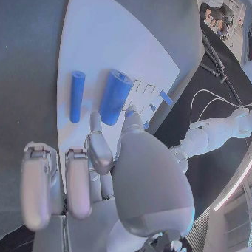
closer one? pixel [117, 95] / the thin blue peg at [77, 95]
The thin blue peg at [77, 95]
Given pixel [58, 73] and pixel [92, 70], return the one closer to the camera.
Pixel [58, 73]
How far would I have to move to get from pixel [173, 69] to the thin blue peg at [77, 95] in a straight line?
~11.8 inches
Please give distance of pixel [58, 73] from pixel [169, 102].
~10.9 inches
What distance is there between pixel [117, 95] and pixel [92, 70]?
~1.6 inches
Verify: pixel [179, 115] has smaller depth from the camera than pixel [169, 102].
No
